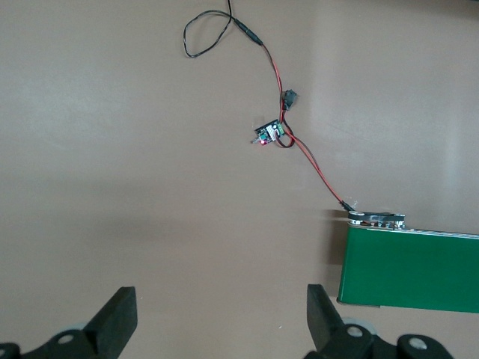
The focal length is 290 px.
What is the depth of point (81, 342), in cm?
10.1
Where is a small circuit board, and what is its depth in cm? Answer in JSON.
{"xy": [272, 131], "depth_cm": 56.9}
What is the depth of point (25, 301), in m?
0.604
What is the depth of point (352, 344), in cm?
9.8
